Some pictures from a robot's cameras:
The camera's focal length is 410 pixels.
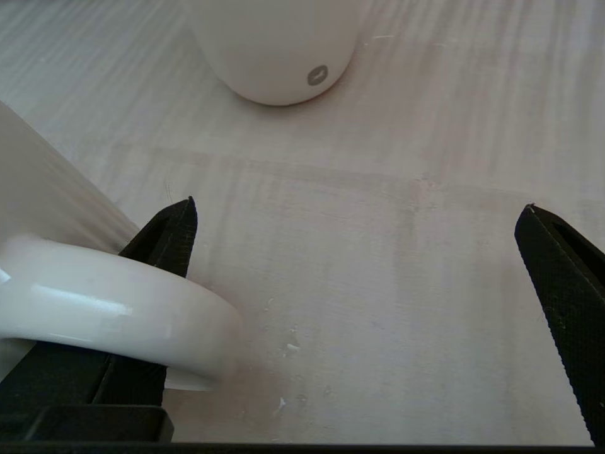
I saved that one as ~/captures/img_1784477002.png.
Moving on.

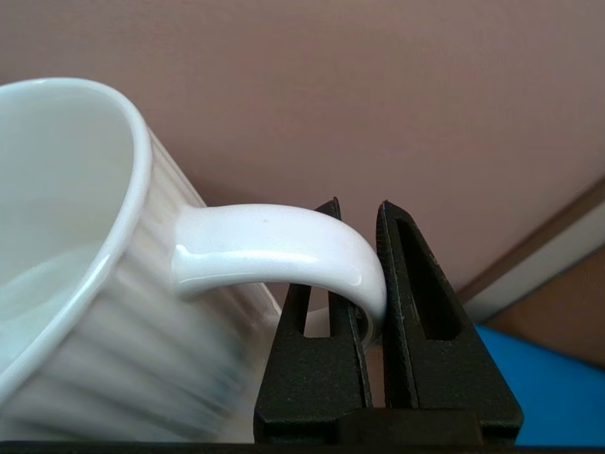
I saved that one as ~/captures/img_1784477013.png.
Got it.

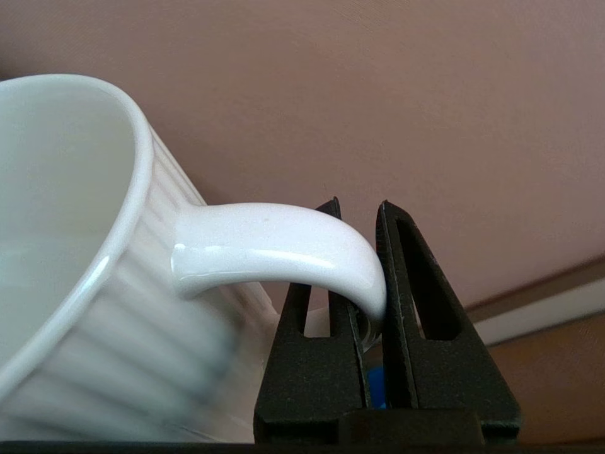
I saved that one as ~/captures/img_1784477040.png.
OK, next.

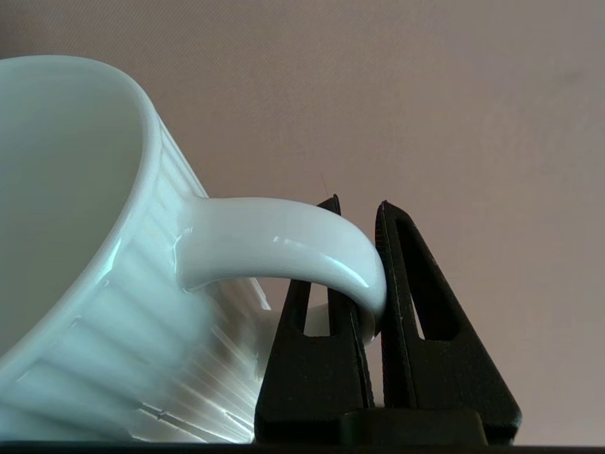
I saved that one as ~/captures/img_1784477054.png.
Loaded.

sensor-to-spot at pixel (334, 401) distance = 0.068 m
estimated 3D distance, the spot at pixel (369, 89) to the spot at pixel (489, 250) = 0.141 m
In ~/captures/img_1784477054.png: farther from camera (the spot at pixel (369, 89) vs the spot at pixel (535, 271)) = The spot at pixel (535, 271)
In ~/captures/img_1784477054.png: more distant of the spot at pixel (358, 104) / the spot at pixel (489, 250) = The spot at pixel (489, 250)
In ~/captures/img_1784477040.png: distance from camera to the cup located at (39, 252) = 0.132 m
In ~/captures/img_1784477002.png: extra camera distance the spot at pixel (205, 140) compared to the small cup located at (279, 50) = 0.027 m
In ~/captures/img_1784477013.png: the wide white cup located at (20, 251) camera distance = 0.130 m
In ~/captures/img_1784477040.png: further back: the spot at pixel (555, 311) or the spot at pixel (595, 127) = The spot at pixel (555, 311)
